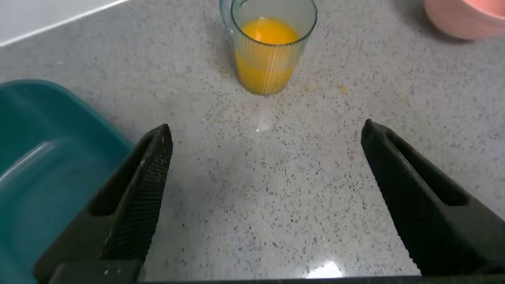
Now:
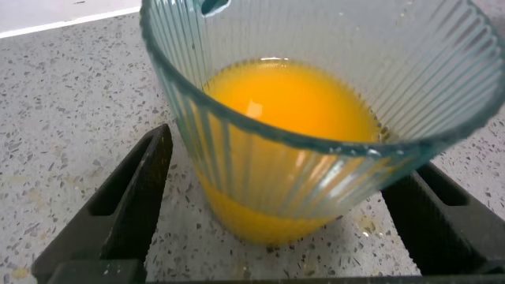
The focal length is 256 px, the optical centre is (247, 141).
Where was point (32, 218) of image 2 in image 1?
[170, 88]
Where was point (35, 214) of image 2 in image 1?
[170, 87]
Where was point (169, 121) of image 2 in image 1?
[217, 46]
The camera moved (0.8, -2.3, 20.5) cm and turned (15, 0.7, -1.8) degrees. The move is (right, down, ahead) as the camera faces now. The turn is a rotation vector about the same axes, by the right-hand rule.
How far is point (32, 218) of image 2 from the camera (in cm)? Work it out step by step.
In image 1: (170, 88)
Lens distortion: small
Without the rotation = (170, 88) rotated by (-15, -0.7, 1.8) degrees = (169, 153)
Shift in x = 169 - 32 = 137 px
Pixels from centre = 169 - 247 = -78 px
Depth = (focal length * move right - pixels from centre * move ahead) / shift = (256 * 0.8 - (-78) * 20.5) / 137 = (204.8 - (-1599)) / 137 = 1803.8 / 137 = 13.2 cm
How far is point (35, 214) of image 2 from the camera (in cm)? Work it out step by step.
In image 1: (170, 87)
Lens distortion: small
Without the rotation = (170, 87) rotated by (-15, -0.7, 1.8) degrees = (169, 152)
Shift in x = 169 - 35 = 134 px
Pixels from centre = 169 - 247 = -78 px
Depth = (focal length * move right - pixels from centre * move ahead) / shift = (256 * 0.8 - (-78) * 20.5) / 134 = (204.8 - (-1599)) / 134 = 1803.8 / 134 = 13.5 cm
